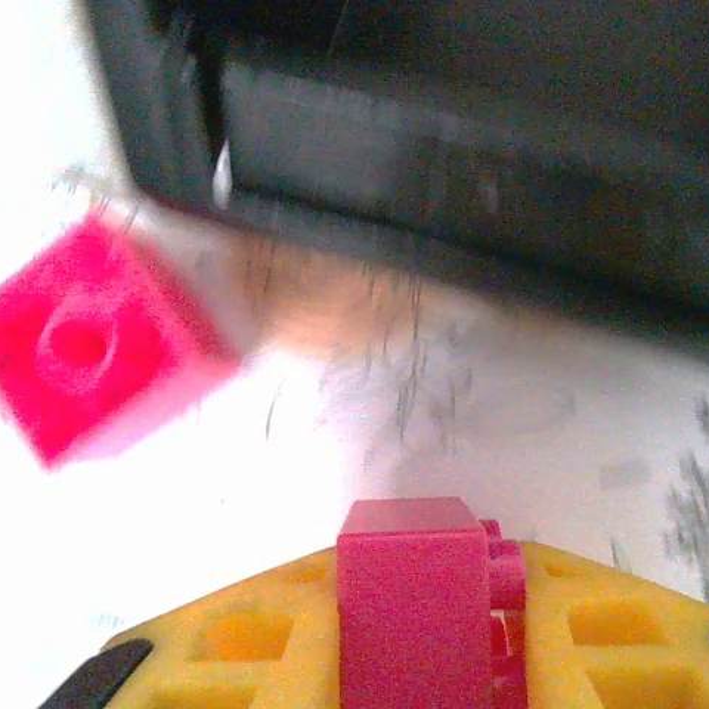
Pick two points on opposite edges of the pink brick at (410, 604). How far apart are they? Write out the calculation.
Actual size: about 1.9 cm
Edges: (338, 607), (489, 602)
Apparent size = sqrt((489 - 338)^2 + (607 - 602)^2) = 151 px
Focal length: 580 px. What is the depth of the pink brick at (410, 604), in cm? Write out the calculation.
Distance = focal length * actual size / apparent size = 580 * 1.9 / 151 = 7.3 cm
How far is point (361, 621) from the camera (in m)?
0.07
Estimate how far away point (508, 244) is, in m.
0.08
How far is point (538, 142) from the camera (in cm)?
7.0
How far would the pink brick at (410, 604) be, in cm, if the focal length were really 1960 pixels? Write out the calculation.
Distance = focal length * actual size / apparent size = 1960 * 1.9 / 151 = 24.7 cm
